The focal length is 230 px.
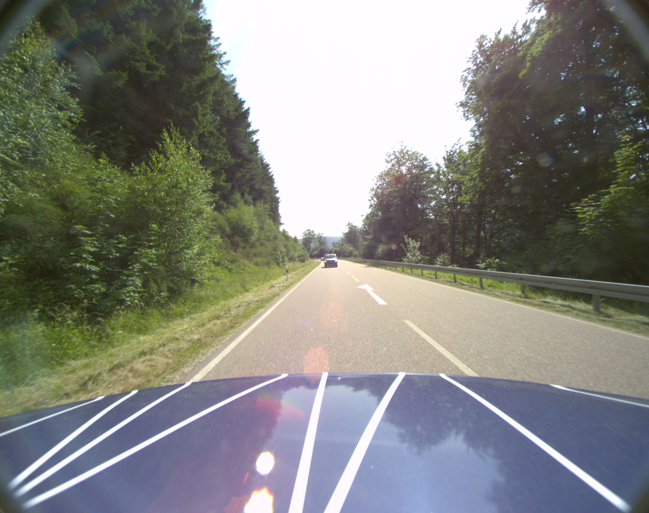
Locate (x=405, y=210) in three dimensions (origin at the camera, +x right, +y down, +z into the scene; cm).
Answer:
(1585, -963, 4526)

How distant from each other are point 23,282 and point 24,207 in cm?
188

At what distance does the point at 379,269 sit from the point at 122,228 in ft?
67.8

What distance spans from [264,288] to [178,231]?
523 cm

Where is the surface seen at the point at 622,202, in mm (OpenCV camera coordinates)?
(9023, -1726, 6934)

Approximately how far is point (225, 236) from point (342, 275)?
35.8 ft

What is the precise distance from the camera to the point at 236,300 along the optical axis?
967cm

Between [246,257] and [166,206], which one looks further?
[246,257]

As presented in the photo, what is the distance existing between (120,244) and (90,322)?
8.30ft

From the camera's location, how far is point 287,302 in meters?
8.77

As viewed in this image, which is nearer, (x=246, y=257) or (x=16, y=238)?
(x=16, y=238)

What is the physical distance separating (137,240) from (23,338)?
4200 mm

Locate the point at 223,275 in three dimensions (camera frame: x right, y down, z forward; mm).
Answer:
(-6335, 999, 14121)

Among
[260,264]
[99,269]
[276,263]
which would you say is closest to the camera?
[99,269]

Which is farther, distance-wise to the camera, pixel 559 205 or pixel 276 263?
pixel 276 263

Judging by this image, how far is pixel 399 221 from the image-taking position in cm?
5054

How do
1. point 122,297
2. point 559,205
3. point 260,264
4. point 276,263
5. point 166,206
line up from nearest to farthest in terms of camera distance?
point 122,297 → point 166,206 → point 559,205 → point 260,264 → point 276,263

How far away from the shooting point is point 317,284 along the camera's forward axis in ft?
46.0

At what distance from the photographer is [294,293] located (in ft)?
35.2

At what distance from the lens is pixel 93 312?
533 cm

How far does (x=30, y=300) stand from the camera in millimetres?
4611

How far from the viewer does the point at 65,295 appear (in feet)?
15.7

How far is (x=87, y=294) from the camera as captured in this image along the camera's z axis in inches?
197
